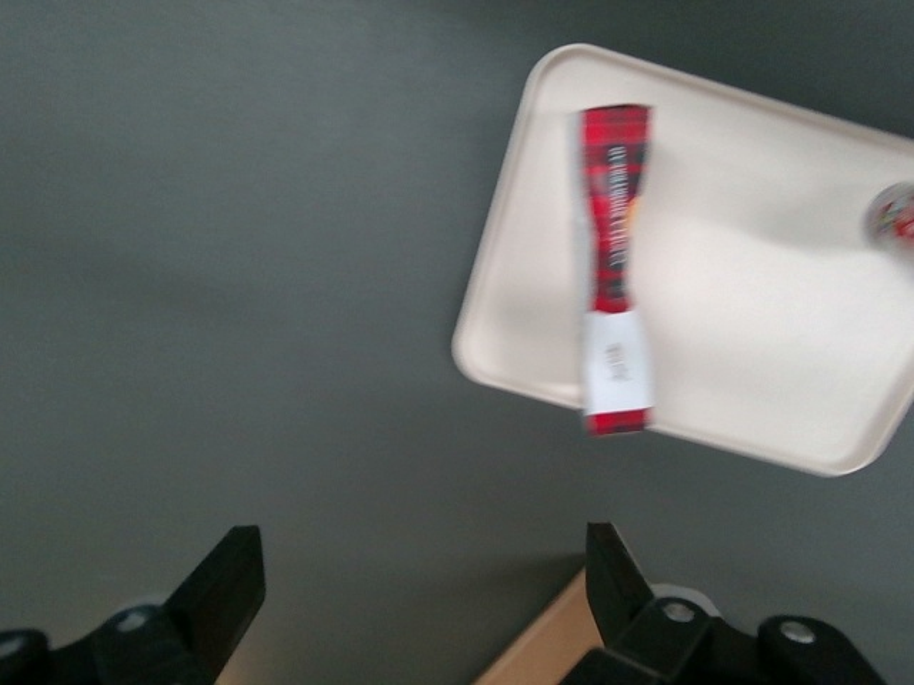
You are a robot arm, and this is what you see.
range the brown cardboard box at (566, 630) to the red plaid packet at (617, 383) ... 9in
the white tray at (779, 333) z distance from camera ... 18in
